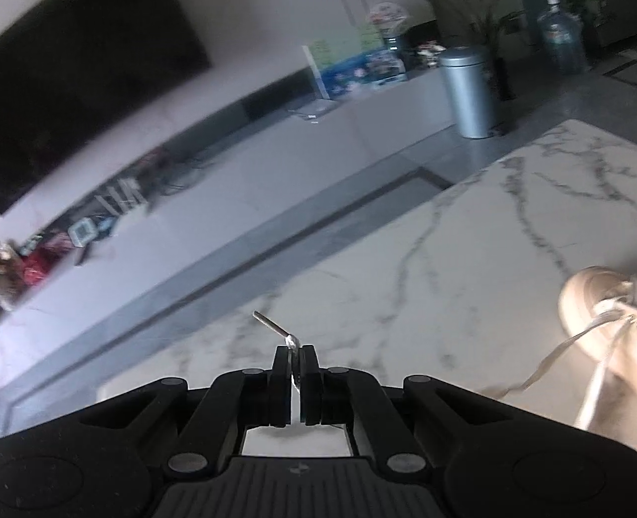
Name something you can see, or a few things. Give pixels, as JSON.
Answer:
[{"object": "shoe", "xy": [615, 327]}]

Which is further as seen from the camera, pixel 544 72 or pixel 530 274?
pixel 544 72

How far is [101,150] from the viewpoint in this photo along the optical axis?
137.4 centimetres

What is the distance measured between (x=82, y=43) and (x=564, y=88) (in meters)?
2.339

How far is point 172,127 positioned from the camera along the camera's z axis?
4.771 ft

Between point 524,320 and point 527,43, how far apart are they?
2.292 metres

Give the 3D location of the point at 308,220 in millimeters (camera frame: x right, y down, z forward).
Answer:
(-38, -152, 1472)

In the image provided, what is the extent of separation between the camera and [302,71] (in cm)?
155.0

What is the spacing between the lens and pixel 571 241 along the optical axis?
442 mm

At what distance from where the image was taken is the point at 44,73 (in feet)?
3.379

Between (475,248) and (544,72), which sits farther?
(544,72)

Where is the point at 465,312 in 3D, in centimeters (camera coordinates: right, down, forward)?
(18.5, 6.6, 43.9)

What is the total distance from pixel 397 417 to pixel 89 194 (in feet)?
5.769

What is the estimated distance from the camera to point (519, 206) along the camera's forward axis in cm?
53.5

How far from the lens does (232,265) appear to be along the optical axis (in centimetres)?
144.3

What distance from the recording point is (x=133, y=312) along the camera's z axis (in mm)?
1466

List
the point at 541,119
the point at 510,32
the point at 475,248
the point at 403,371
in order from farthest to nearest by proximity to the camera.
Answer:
the point at 510,32
the point at 541,119
the point at 475,248
the point at 403,371

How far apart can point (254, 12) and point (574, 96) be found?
1.635m
